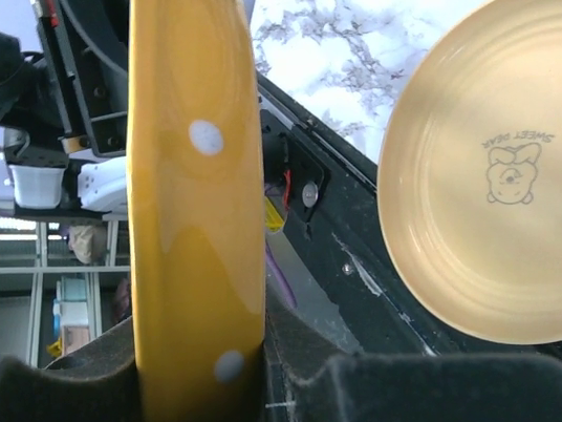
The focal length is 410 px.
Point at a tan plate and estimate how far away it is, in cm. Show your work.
Pixel: (474, 169)
Opposite edges: (474, 13), (474, 335)
Span in the image = 335 - 13 = 322 px
True span ≈ 19.6 cm
Distance = focal length * true span / span in the image = 410 * 19.6 / 322 = 25.0 cm
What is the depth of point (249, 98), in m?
0.088
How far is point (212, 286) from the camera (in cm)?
8.0
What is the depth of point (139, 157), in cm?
7.4
